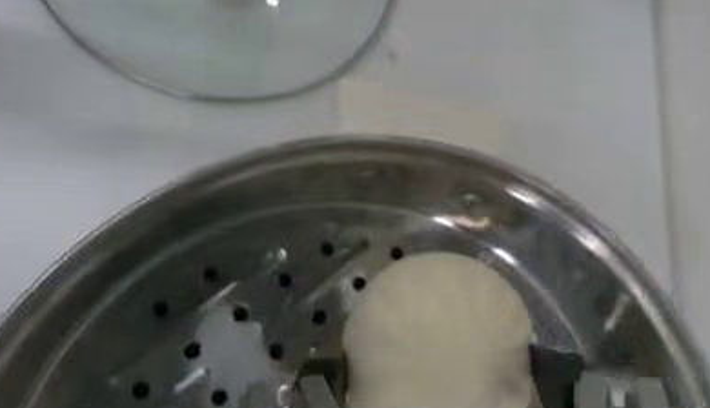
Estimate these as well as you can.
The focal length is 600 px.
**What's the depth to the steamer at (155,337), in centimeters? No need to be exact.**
26 centimetres.

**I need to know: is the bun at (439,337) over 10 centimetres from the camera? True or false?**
True.

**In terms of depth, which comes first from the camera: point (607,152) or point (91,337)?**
Point (91,337).

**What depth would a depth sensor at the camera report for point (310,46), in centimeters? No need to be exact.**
48 centimetres.

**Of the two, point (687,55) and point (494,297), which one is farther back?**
Point (687,55).

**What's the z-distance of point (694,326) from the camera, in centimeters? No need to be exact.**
49 centimetres.

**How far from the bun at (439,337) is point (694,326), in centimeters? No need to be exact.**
38 centimetres.

